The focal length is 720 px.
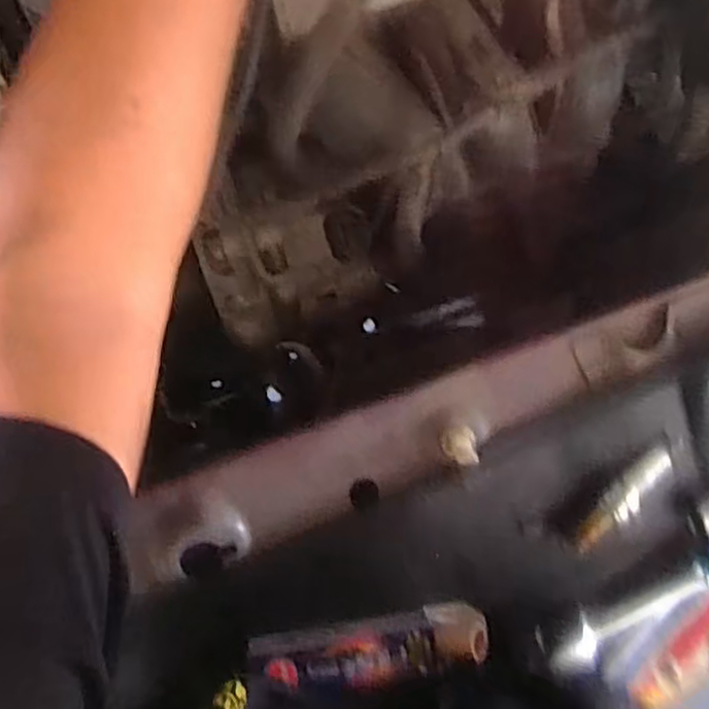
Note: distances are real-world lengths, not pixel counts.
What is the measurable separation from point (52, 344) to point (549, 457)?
0.256 metres

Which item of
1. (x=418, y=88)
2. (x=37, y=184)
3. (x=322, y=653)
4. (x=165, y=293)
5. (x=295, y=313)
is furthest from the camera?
(x=295, y=313)

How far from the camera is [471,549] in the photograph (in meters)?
0.384

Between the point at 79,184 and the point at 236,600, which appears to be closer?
the point at 79,184

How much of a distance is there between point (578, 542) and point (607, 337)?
0.109 meters

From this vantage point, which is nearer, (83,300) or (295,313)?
(83,300)

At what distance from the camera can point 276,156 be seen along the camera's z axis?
0.428m

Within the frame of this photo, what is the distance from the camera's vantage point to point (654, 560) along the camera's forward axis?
383 millimetres

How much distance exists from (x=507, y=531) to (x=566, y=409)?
0.235ft

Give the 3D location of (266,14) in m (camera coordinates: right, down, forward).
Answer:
(-0.046, -0.176, 0.375)

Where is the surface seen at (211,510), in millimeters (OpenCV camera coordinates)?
(-72, 79, 359)

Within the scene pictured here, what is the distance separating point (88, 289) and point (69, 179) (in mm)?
40

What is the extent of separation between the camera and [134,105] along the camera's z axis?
276 mm

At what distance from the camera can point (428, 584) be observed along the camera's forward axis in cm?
38.8

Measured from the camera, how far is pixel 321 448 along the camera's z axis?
37.4 cm

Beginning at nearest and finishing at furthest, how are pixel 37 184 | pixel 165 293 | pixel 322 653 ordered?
pixel 37 184, pixel 165 293, pixel 322 653

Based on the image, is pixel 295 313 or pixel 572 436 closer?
pixel 572 436

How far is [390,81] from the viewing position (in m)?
0.418

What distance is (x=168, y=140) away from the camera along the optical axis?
29.0 cm

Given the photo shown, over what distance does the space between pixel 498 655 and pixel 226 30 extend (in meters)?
0.326

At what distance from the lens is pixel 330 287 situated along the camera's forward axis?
48.1 centimetres

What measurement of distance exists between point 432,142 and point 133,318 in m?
0.229

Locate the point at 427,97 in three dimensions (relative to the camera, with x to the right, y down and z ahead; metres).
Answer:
(0.042, -0.149, 0.424)
